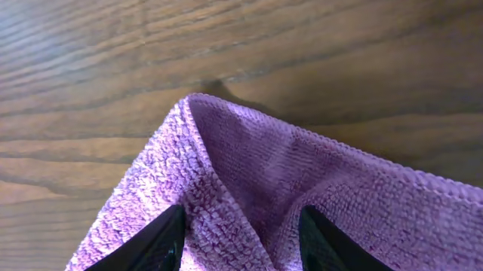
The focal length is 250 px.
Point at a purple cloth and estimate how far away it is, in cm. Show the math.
Pixel: (229, 162)
Edges: (120, 182), (456, 181)
Apparent span = sqrt((456 - 120)^2 + (182 - 181)^2) = 336 px
Actual span: about 12.9 cm
Depth = focal length * actual span / apparent span = 250 * 12.9 / 336 = 9.6 cm
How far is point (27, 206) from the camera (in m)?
0.16
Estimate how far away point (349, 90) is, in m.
0.10
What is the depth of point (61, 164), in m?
0.15
